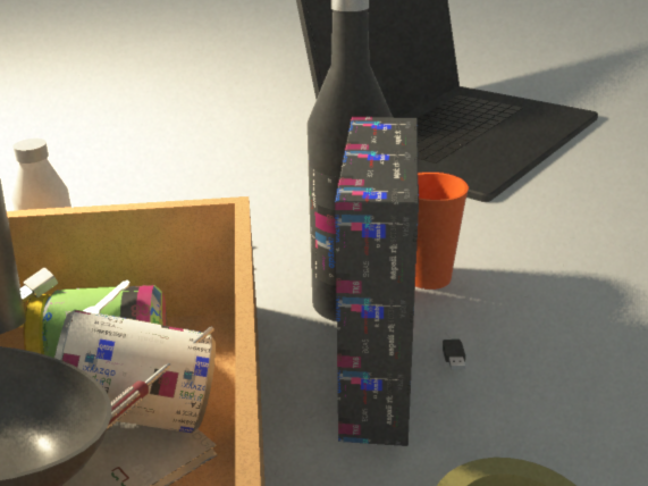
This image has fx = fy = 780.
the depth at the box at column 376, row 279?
Around 0.525m.
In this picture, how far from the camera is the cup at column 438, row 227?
Around 0.744m.
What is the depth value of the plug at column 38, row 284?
Around 0.631m.
